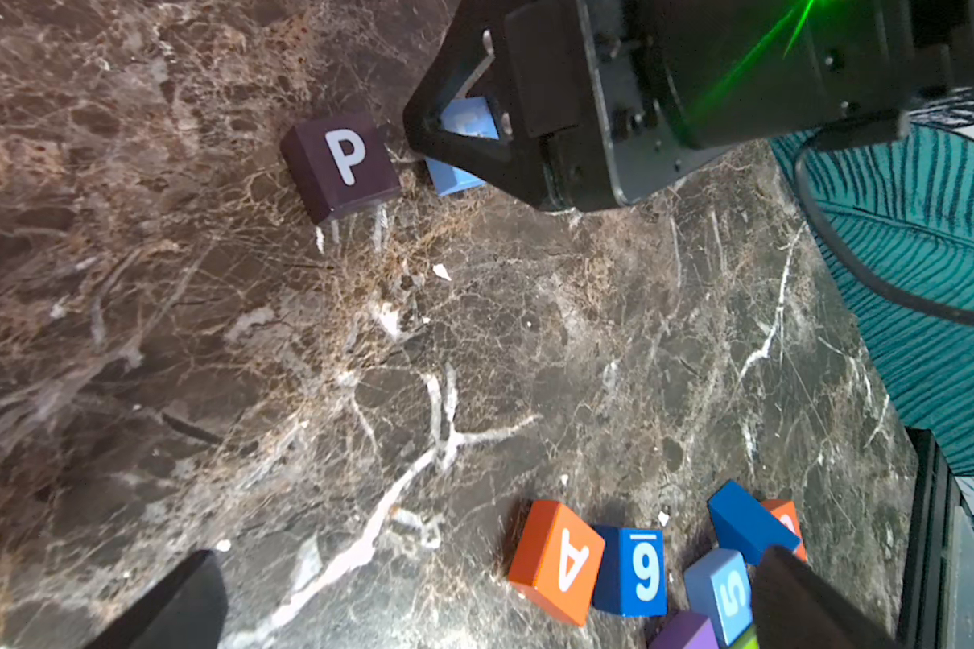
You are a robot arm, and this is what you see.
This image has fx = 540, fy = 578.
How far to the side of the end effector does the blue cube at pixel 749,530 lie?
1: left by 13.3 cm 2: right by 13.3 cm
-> 2
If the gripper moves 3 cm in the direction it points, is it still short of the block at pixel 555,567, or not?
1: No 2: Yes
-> 2
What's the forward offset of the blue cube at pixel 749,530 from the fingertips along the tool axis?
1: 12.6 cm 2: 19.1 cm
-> 1
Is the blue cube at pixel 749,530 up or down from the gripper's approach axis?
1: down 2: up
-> 1
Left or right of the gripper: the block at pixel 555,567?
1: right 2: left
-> 1
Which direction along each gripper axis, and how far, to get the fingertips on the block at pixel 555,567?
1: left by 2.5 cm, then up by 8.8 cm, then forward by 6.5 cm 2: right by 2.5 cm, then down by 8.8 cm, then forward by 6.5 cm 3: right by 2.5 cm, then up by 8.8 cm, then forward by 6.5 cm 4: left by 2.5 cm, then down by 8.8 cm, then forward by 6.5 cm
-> 2
